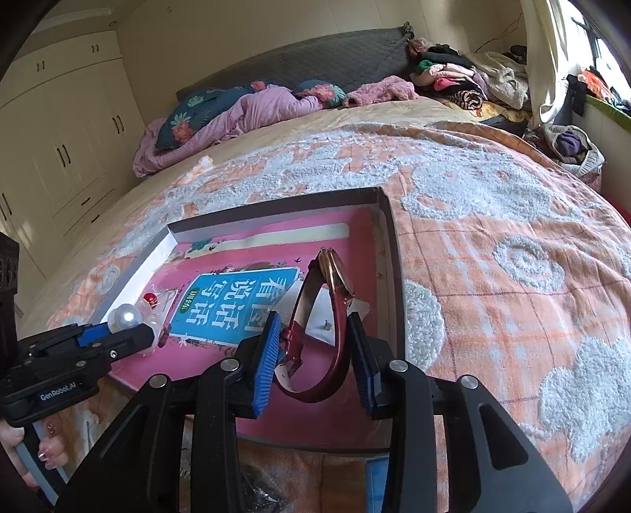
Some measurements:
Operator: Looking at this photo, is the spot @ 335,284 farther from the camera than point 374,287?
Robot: No
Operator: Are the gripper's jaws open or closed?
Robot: Open
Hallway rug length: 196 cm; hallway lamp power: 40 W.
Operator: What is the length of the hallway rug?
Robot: 196 cm
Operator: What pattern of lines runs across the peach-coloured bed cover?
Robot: A checked pattern
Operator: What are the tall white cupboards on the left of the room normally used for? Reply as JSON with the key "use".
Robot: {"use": "storing clothes and other belongings"}
